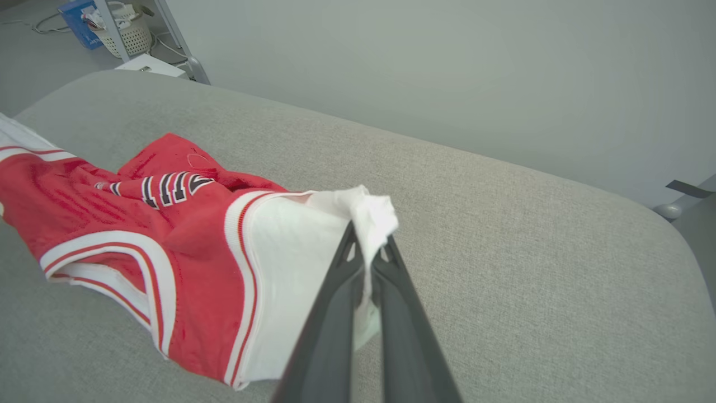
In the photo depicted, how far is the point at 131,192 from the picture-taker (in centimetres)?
23.0

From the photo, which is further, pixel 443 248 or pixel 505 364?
pixel 443 248

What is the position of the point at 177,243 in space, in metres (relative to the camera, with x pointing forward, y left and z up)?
(0.186, 0.123, -0.029)

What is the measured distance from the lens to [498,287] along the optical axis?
26.9 cm

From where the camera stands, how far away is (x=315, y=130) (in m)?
0.415

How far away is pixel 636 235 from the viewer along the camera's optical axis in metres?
0.313

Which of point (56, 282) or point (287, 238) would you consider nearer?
point (287, 238)

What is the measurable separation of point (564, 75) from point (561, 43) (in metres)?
0.049

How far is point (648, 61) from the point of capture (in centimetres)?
34.2

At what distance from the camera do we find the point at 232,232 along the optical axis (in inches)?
5.72

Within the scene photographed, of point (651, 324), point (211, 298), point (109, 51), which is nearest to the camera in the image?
point (211, 298)

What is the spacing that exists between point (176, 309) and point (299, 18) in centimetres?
55.3

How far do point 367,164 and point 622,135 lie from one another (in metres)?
0.422

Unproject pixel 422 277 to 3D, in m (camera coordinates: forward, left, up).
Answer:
(0.272, -0.065, -0.077)

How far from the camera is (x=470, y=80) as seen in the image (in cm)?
47.3

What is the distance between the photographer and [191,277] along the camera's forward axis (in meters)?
0.187

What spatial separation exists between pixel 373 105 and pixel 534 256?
444mm

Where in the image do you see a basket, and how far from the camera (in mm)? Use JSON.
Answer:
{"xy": [131, 32], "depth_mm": 1226}
